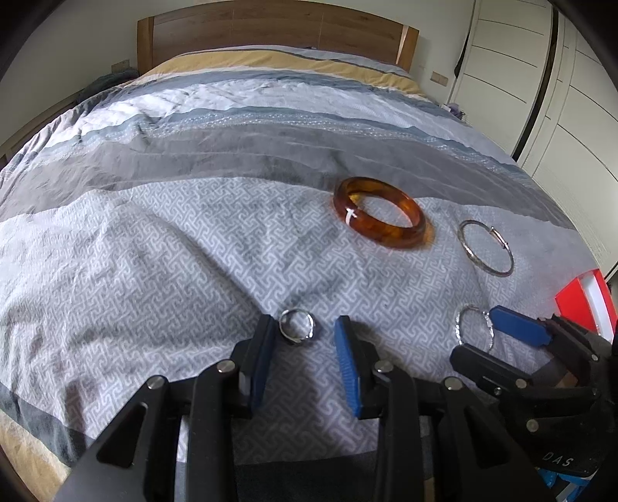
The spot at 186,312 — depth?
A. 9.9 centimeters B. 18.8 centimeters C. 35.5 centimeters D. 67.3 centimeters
A
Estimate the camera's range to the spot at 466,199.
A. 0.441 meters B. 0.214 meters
B
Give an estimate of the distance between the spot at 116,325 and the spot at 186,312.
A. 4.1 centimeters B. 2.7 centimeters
A
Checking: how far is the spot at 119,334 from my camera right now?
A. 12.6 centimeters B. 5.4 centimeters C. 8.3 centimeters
C
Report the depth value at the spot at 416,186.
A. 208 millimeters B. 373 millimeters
A
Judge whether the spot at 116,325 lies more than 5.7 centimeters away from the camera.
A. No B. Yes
B
